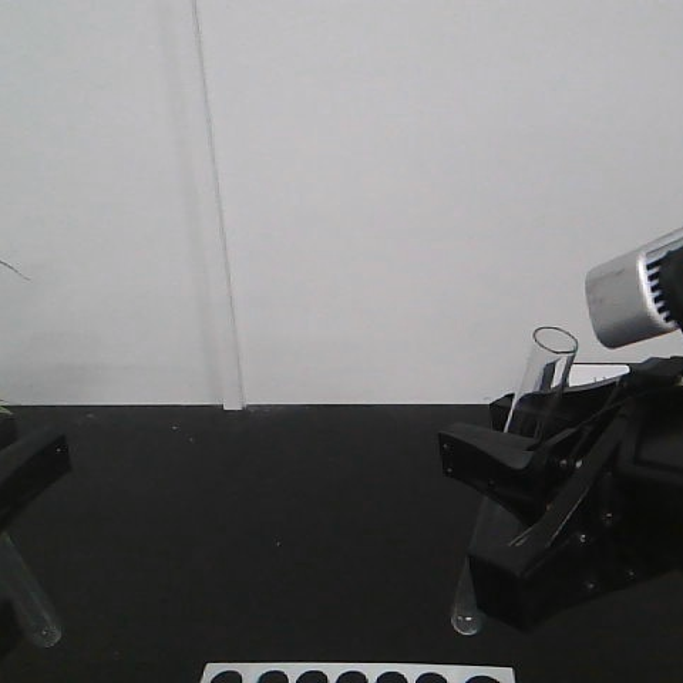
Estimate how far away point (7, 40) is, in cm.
80.2
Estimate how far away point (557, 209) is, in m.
0.886
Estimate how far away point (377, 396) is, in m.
1.004
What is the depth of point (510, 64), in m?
0.818
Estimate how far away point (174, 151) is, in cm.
85.9
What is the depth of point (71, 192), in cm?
88.2
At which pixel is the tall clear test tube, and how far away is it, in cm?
(559, 345), 96.7 cm
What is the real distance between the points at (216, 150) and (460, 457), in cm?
68.1
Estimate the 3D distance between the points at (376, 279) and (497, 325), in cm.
17.6
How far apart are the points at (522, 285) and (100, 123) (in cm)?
56.5
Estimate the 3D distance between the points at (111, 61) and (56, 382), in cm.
45.6
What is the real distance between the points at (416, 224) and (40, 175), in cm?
47.2
